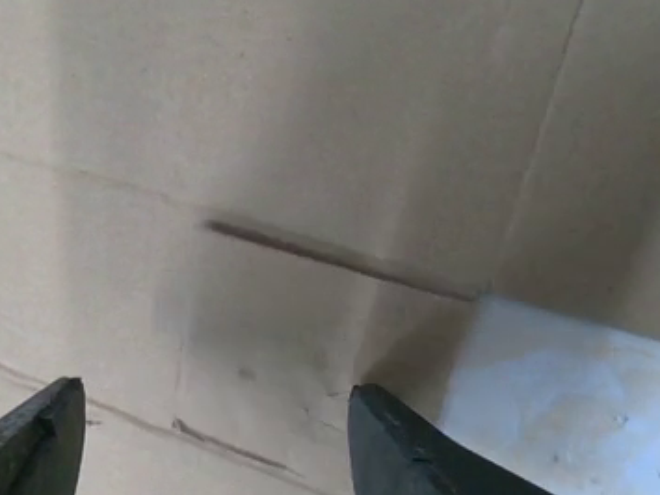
What's the z-distance of the spot at pixel (6, 298) from the camera? No need to be exact.
Looks like 178 millimetres.

In this image, which is closer: the spot at pixel (173, 317) or the spot at pixel (456, 211)?
The spot at pixel (456, 211), I think.

Judging from the image, how far is the spot at pixel (173, 317) from the spot at pixel (456, 211)? No need to be exact.
I get 68 millimetres.

how about the spot at pixel (488, 205), is it farther than 260 millimetres from the camera
nope

